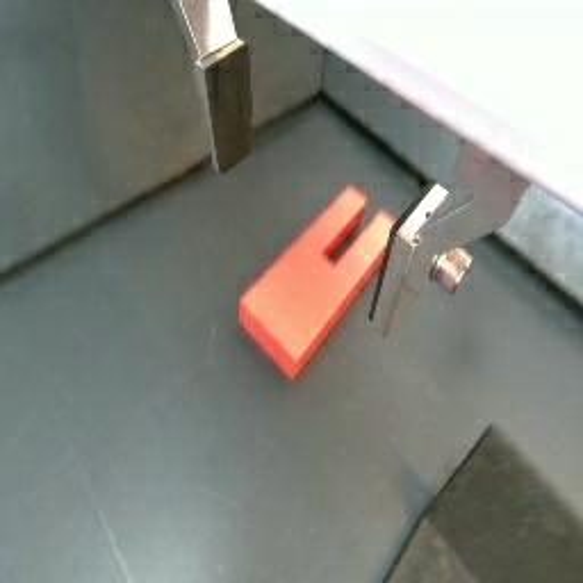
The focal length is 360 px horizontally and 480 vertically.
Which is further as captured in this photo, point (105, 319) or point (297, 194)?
point (297, 194)

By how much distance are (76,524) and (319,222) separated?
166mm

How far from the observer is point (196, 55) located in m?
0.126

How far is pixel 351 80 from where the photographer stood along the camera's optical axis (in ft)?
0.945

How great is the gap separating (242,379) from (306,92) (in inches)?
7.69

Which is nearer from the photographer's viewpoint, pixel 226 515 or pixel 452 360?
pixel 226 515

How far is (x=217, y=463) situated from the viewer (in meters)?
0.161

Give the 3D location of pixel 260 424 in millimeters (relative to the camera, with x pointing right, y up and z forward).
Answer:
(-12, -48, 171)

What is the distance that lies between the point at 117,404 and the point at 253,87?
190 millimetres

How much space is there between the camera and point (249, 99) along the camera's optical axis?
0.467 ft

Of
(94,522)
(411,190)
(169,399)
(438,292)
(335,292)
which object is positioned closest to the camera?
(94,522)

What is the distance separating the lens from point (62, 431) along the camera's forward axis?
16.1 cm

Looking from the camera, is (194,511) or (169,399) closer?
(194,511)

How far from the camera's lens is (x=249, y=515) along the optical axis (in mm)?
152

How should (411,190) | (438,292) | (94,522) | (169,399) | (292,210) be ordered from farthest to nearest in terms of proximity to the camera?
(411,190), (292,210), (438,292), (169,399), (94,522)

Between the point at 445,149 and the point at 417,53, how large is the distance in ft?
0.686

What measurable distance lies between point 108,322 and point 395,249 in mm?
151

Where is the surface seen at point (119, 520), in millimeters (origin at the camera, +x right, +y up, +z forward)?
(-69, -71, 146)

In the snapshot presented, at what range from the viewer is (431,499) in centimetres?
16.2

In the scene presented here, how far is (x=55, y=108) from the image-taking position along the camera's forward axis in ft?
0.643

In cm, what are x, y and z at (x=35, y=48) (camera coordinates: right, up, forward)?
(-13.4, 9.8, 18.9)

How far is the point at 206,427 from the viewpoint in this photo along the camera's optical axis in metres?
0.168
